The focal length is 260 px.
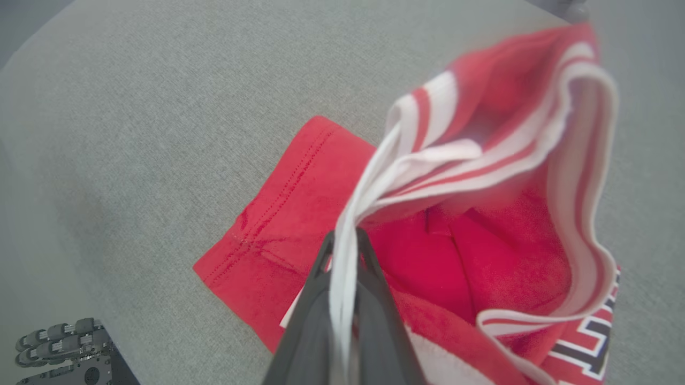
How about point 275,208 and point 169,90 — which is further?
point 169,90

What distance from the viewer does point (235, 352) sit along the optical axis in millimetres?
156

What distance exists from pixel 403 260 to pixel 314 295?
0.308 ft

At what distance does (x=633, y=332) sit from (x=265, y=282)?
0.214 m

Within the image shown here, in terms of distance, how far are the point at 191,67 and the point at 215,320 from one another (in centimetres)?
21.0

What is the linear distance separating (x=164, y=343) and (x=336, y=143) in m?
0.167

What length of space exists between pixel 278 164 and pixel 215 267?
0.076m

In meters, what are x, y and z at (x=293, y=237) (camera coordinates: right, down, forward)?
(-0.028, 0.028, 0.159)

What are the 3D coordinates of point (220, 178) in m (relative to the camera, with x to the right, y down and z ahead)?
(-0.086, -0.009, 0.190)

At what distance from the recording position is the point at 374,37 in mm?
235

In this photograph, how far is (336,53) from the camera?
0.747 feet

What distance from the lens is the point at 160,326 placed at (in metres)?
0.166

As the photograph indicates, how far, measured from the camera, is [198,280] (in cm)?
17.0

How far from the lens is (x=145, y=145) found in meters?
0.209

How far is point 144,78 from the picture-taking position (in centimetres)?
23.3

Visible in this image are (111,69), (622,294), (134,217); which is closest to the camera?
(622,294)

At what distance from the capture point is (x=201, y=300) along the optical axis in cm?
16.7

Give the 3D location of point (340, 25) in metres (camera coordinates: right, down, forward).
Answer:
(0.000, -0.153, 0.243)

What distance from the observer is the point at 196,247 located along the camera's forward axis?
17.7 cm

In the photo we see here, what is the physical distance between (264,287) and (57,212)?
19.3cm

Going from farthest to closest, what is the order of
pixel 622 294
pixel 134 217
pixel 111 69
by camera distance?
pixel 111 69 → pixel 134 217 → pixel 622 294

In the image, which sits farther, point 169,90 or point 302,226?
point 169,90
